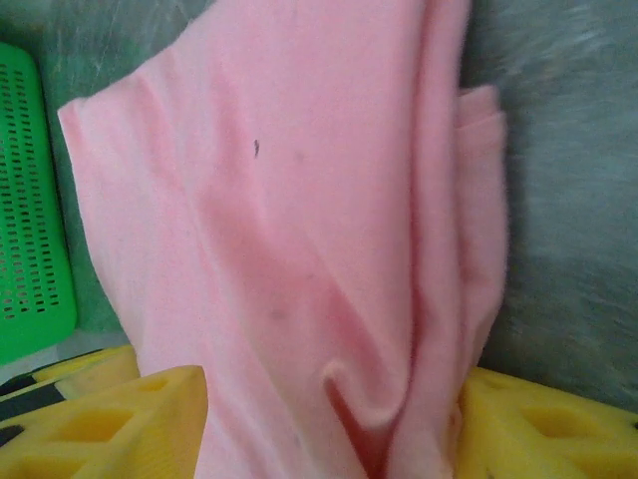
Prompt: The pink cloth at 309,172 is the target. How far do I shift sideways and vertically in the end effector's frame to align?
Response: left: 0.004 m; up: 0.043 m

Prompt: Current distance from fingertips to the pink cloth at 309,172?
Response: 0.052 m

